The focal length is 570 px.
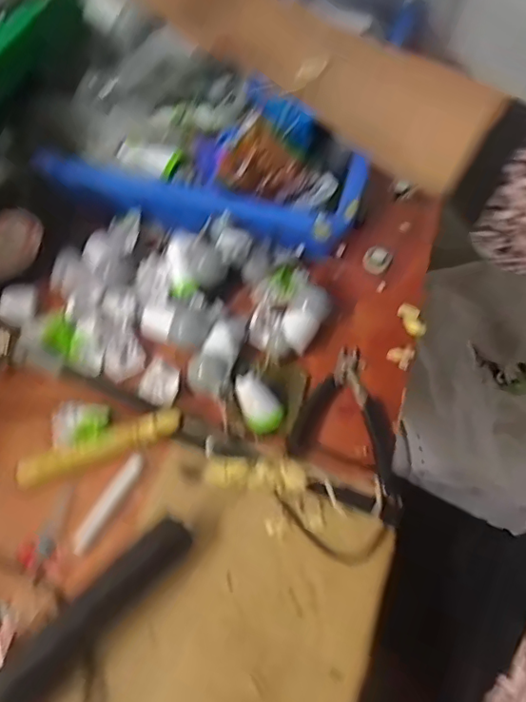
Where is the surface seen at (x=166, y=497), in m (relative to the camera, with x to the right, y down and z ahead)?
(-0.076, 0.116, 0.449)

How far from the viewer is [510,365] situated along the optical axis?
85.8cm

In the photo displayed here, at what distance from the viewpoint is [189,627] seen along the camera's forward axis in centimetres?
40.3

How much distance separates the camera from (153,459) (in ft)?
1.52

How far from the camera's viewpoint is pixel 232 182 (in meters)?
0.50

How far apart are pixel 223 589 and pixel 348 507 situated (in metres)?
0.11

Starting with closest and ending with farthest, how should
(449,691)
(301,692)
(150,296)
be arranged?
(301,692) → (150,296) → (449,691)

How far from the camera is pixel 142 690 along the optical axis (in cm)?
38.8

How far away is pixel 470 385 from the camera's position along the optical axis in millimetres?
768

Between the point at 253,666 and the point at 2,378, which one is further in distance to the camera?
the point at 2,378

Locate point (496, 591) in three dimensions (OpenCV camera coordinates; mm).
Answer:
(230, 237, 561)

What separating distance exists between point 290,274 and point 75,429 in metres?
0.23

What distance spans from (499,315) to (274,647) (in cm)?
62.9

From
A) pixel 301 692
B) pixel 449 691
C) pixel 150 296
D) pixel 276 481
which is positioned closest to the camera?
pixel 301 692

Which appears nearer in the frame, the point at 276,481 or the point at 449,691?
the point at 276,481

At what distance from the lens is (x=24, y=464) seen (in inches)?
18.35

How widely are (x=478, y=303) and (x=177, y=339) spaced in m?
0.50

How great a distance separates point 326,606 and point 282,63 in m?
0.37

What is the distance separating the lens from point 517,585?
1.812 feet

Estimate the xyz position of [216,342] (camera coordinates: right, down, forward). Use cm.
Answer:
(-4.1, -0.7, 49.2)

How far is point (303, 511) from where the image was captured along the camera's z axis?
438mm

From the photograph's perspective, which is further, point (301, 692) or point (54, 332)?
point (54, 332)

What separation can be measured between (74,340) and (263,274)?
7.33 inches
